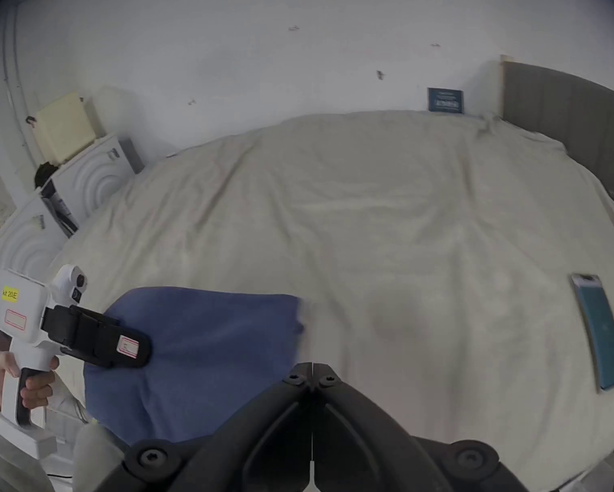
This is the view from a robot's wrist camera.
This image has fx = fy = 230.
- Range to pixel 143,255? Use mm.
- 386 millimeters
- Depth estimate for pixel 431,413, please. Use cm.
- 14.0 centimeters
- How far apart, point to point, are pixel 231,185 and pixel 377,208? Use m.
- 0.338 meters
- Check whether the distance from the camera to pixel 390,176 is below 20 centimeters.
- No
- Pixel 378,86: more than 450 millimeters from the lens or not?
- Yes
